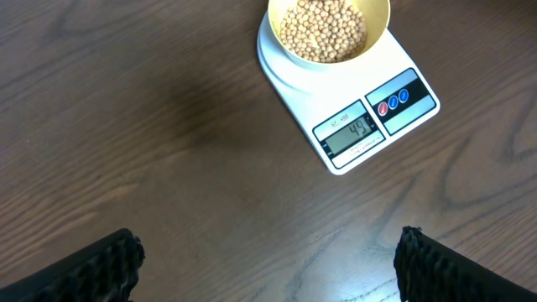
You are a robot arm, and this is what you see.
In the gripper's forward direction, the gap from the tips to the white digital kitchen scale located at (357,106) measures 0.23 m.
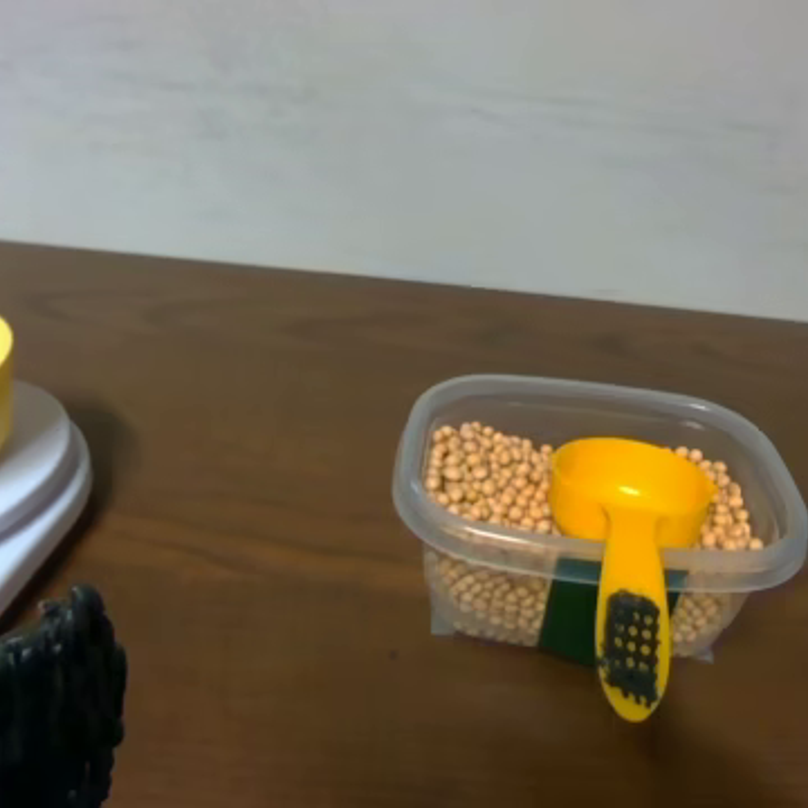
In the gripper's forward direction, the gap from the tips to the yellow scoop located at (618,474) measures 0.20 m.
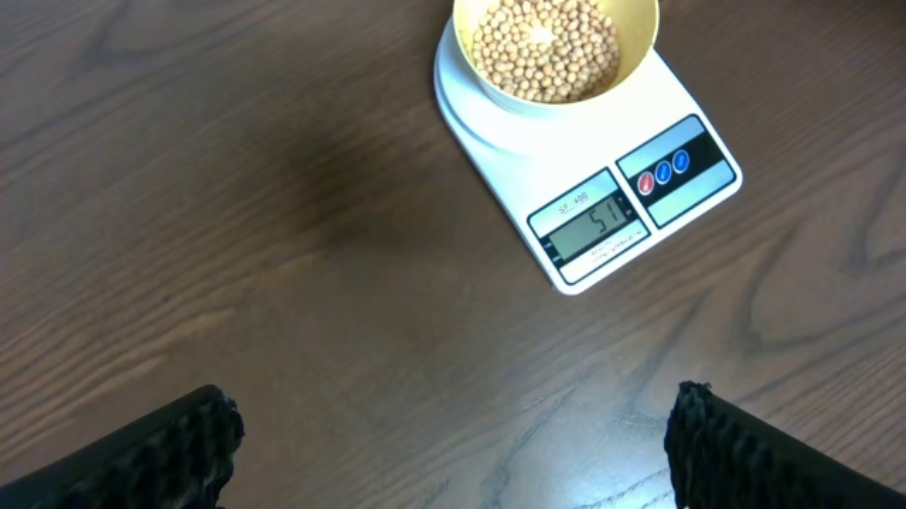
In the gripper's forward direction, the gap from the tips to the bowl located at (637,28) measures 0.24 m.
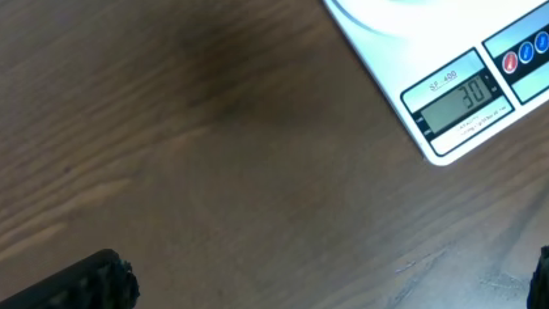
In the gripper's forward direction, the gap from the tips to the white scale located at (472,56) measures 0.23 m.
